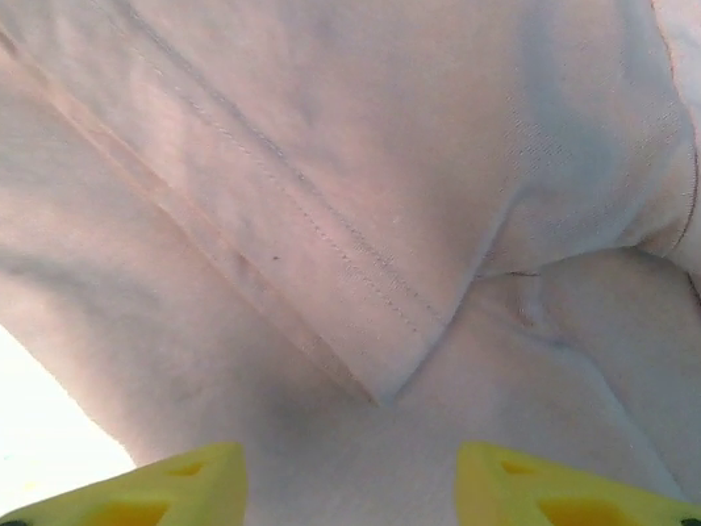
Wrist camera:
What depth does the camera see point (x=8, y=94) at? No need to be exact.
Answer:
That's 13 centimeters.
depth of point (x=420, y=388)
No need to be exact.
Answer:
15 centimeters or so.
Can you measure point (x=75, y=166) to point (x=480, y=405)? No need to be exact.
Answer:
Around 13 centimeters.
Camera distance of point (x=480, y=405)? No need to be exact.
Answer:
Approximately 15 centimeters.
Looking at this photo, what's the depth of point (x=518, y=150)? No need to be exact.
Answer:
Estimated at 15 centimeters.
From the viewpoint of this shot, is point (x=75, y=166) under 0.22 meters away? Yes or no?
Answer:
yes
